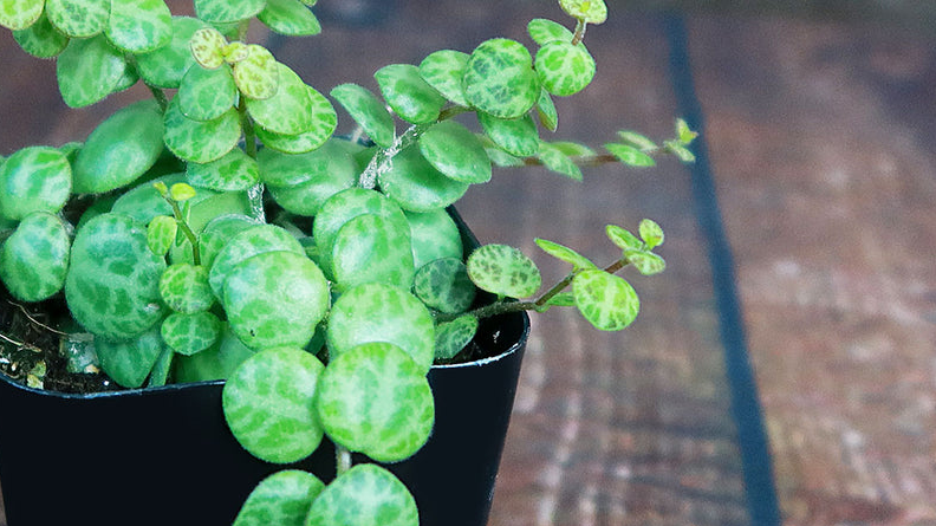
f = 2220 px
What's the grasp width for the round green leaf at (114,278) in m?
0.012 m

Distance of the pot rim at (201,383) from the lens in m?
0.259 m

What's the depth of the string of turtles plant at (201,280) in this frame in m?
0.262 m

